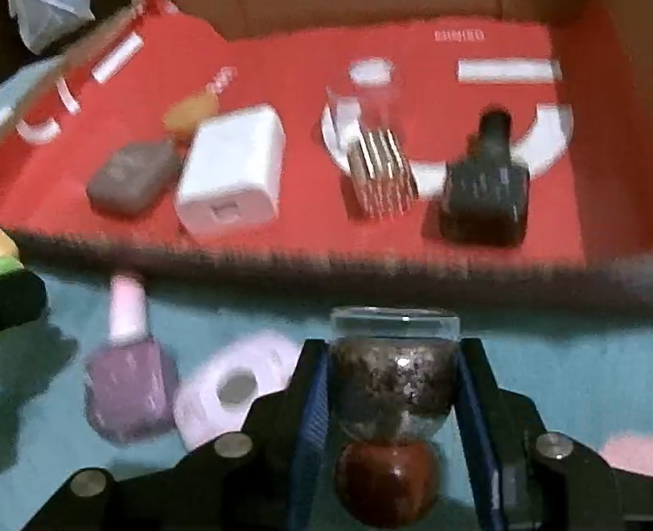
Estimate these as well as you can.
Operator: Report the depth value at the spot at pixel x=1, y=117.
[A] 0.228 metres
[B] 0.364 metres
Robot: B
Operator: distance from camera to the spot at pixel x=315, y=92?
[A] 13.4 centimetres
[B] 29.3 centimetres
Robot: B
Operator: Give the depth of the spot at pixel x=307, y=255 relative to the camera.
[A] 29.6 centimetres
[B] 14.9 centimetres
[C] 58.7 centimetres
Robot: B
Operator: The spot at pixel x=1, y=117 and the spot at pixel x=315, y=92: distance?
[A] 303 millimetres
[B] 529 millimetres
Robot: A
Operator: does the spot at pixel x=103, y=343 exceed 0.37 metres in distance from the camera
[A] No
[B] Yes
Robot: A
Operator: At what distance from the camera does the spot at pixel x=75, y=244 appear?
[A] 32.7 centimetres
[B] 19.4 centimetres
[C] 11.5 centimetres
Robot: B
